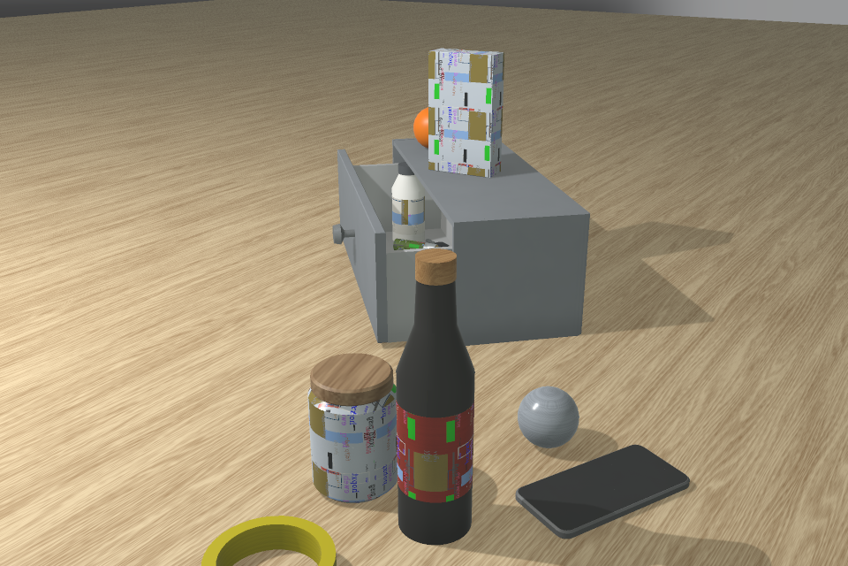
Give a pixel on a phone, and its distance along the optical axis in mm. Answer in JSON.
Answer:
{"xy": [601, 490], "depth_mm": 737}

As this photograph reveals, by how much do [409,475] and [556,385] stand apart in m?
0.300

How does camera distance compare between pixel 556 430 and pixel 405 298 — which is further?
pixel 405 298

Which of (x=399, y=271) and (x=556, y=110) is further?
(x=556, y=110)

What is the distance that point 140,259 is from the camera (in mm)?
1278

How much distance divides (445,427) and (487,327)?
14.63 inches

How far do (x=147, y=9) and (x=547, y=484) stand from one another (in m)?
5.234

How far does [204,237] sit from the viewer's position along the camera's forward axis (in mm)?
1369

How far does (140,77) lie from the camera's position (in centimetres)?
285.7

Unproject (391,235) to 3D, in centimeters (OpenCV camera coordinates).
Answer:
(-5.0, -7.3, 134.6)

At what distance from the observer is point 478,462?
79.1 centimetres

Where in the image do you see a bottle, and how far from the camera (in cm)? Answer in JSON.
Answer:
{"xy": [435, 410], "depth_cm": 63.9}

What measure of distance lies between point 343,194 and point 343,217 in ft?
0.135

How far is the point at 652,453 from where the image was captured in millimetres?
789

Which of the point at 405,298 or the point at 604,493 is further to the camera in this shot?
the point at 405,298

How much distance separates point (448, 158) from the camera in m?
1.142

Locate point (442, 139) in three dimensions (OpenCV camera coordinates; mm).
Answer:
(25, -187, 1136)

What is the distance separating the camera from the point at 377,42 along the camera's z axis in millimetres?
3716

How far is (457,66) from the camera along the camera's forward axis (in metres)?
1.092
